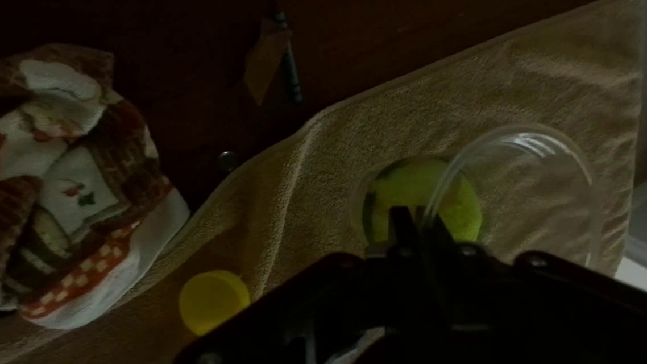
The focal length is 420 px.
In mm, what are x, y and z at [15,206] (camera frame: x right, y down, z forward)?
(-166, 13, 232)

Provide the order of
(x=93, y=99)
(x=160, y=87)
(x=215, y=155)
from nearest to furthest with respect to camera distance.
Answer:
(x=93, y=99) < (x=160, y=87) < (x=215, y=155)

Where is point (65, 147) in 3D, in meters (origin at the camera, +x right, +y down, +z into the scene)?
(-0.166, -0.023, 0.275)

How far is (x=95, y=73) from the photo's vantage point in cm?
26.9

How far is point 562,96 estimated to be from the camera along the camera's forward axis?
0.493m

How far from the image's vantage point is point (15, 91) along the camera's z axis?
244mm

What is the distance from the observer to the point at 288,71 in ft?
1.162

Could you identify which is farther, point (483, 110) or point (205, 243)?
point (483, 110)

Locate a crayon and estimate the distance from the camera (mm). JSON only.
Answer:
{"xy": [292, 63], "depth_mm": 353}

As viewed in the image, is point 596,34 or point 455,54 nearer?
point 455,54

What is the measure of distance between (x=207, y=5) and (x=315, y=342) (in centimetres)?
28.1

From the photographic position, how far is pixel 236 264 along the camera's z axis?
391mm

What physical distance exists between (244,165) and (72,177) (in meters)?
0.134

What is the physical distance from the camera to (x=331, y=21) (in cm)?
35.5

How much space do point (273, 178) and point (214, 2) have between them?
5.83 inches

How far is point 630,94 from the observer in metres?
0.536

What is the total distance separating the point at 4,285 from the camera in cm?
23.6

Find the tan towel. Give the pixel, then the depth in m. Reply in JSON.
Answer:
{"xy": [370, 126], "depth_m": 0.409}

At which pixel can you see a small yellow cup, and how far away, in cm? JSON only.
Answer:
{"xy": [213, 302], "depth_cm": 36.8}

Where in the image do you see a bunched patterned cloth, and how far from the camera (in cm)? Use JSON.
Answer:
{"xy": [75, 189], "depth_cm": 27.2}
